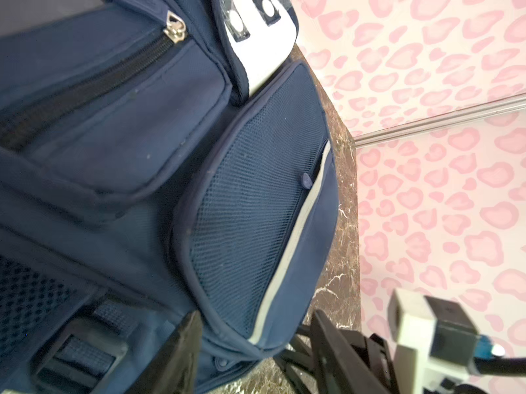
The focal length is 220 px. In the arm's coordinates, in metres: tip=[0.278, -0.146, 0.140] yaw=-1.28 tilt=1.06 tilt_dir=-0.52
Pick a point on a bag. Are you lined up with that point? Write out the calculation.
Bag: pixel (142, 200)
Spot straight below the gripper: (182, 304)
Gap right in the picture ≈ -0.028 m
Gap up in the picture ≈ 0.052 m
Picture right, in the arm's axes = (cos(yaw), sin(yaw)) = (cos(-1.28), sin(-1.28)) = (0.287, -0.958)
Picture up, in the arm's axes = (-sin(yaw), cos(yaw)) = (0.958, 0.287)
Move = gap right × picture right + gap up × picture up = -0.028 × (0.287, -0.958) + 0.052 × (0.958, 0.287) = (0.042, 0.042) m
Target = tip + move = (0.278, -0.146) + (0.042, 0.042) = (0.320, -0.104) m
Distance to move = √(0.042² + 0.042²) = 0.059 m
Lined up (within 0.02 m)? 0.059 ≥ 0.02, so no
